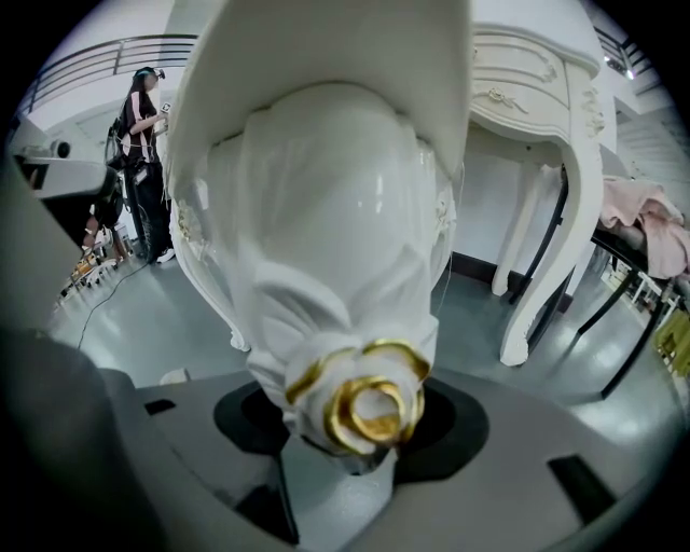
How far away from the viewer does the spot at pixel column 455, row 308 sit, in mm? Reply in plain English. Measured from the camera, the spot at pixel column 455, row 308 is 550 mm away.
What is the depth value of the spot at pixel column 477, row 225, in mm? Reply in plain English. The camera sees the spot at pixel column 477, row 225 at a depth of 581 mm.
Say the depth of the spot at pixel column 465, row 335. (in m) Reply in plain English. Seen from the camera, the spot at pixel column 465, row 335 lies at a depth of 0.458 m.
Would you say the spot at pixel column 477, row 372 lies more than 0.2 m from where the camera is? yep
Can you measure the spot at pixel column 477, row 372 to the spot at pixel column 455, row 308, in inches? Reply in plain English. The spot at pixel column 477, row 372 and the spot at pixel column 455, row 308 sit about 10.0 in from each other.
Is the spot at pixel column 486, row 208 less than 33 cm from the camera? nope
